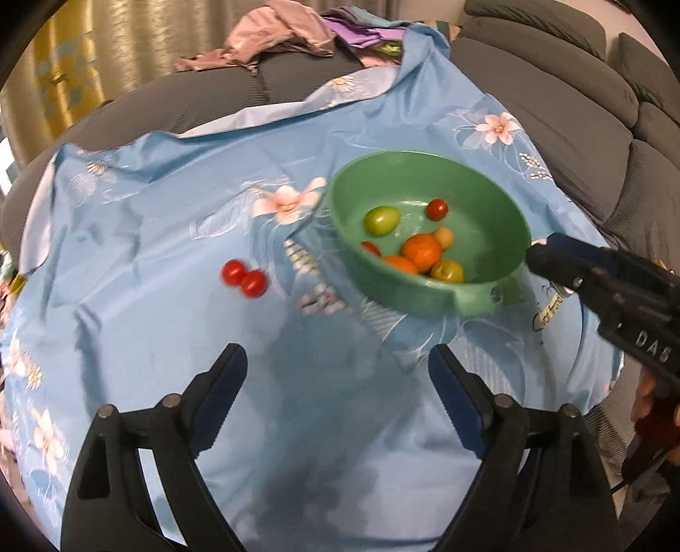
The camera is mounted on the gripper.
more remote of the spot at pixel <239, 372> and the spot at pixel <467, 454>: spot at pixel <467, 454>
range to the spot at pixel <409, 182> (cm): 31.0
which nearer the spot at pixel <342, 273> vs the spot at pixel <360, 386>: spot at pixel <360, 386>
the spot at pixel <398, 258> depth estimate (cm): 23.4
lens-to-spot at pixel <378, 345> distance (cm): 18.8
distance the spot at pixel <398, 258> to the spot at pixel <409, 182> (cm): 13.3
measured distance the spot at pixel <378, 345> to the spot at pixel <467, 454> (cm): 11.9
